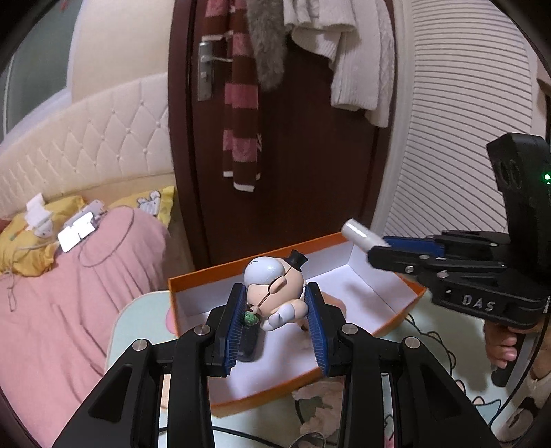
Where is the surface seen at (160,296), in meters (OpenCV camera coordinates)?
(-0.147, 0.079, 0.235)

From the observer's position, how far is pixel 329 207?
0.821 m

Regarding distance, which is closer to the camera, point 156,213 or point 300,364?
point 300,364

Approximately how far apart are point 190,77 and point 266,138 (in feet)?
1.037

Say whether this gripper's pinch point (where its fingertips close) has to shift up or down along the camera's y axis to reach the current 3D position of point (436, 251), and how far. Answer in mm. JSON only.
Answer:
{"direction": "up", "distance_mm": 22}

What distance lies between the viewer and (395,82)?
0.543m

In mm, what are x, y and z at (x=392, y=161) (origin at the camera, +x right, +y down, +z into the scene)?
(467, -293, 718)

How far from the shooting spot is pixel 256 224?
2.629 feet

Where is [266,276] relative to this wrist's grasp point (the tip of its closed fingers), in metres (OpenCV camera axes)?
(-0.004, -0.014, -0.025)

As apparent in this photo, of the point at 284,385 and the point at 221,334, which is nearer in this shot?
the point at 221,334

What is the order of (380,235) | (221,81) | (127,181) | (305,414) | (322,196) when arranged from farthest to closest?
(380,235), (322,196), (127,181), (221,81), (305,414)

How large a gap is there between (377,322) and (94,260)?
0.606 metres

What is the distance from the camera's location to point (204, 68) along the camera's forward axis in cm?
44.9

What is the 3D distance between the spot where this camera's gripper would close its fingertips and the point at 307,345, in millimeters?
105

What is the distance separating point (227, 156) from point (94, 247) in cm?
47.7

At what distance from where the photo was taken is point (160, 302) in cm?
22.8

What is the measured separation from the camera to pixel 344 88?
512 millimetres

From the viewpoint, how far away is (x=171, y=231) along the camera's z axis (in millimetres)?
606

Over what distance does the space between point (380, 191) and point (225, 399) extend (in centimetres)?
89.0

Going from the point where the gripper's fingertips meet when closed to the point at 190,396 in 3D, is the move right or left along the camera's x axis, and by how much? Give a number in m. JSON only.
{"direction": "left", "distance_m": 0.024}

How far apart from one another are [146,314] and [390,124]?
0.905m

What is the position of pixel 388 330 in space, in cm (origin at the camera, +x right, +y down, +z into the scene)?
(11.7, 9.8, 18.1)

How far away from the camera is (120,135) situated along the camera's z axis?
49.3 cm

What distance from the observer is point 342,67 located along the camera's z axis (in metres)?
0.480

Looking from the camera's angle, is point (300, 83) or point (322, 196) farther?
point (322, 196)

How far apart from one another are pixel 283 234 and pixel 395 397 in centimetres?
80.7

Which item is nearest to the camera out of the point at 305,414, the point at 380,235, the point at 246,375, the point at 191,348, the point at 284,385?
the point at 191,348
